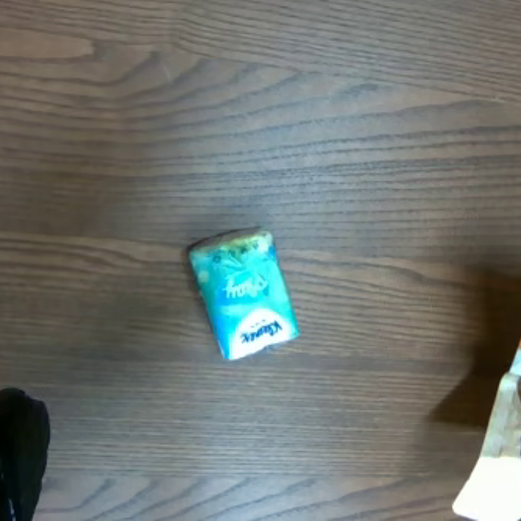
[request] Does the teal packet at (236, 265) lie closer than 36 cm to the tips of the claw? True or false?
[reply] true
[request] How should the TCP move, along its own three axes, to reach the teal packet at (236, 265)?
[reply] 2.8 cm to the left / 7.7 cm down / 20.1 cm forward
